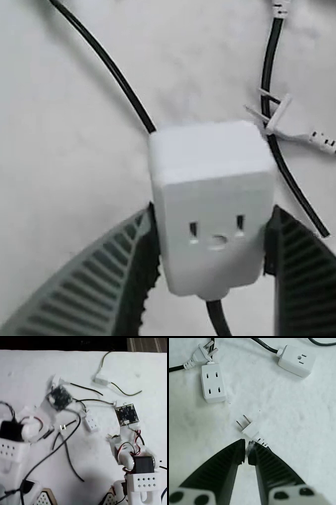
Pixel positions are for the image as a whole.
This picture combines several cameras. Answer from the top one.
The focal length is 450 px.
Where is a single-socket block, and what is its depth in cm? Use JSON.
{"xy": [211, 176], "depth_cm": 10.9}
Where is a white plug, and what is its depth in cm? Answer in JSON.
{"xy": [293, 126], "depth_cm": 23.7}
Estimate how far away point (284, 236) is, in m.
0.113
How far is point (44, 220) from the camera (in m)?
0.281
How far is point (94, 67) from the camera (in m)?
0.268
